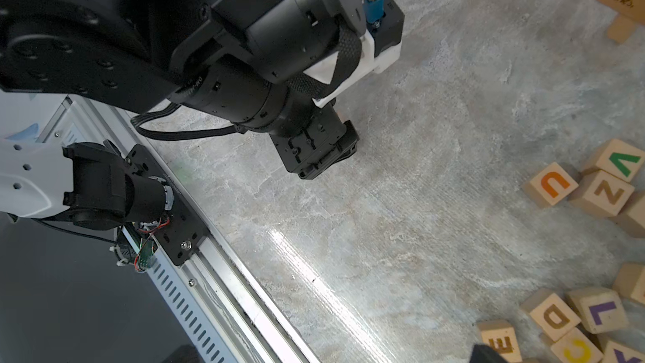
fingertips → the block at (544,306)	25.7 centimetres.
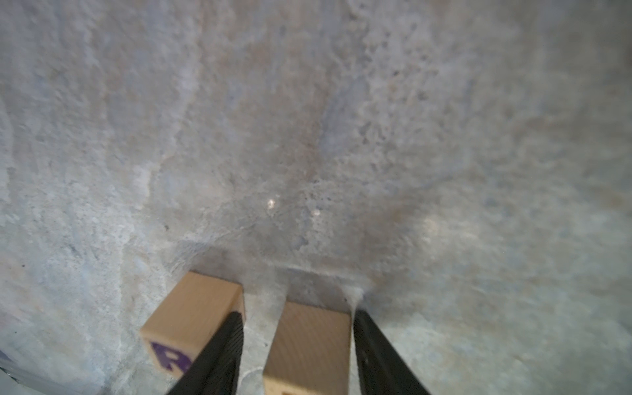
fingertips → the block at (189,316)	4.6 centimetres.
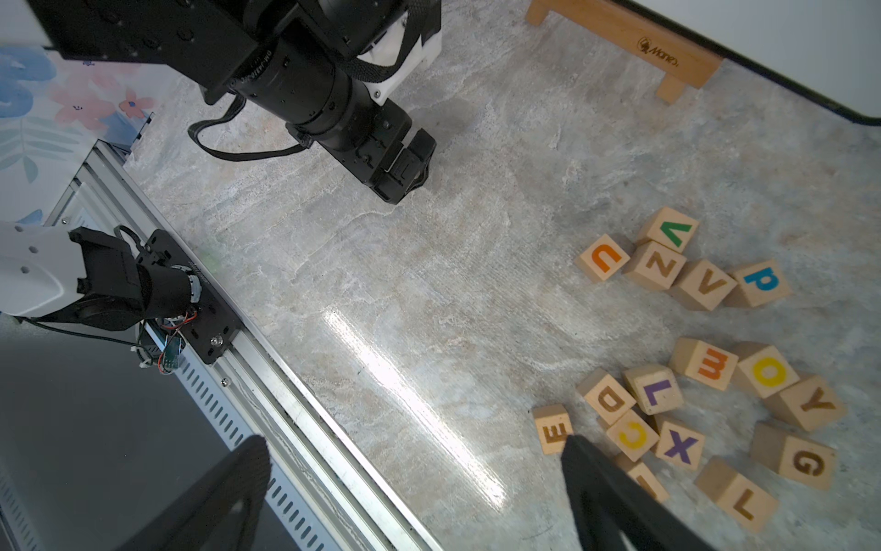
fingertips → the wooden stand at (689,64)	34.1 centimetres.
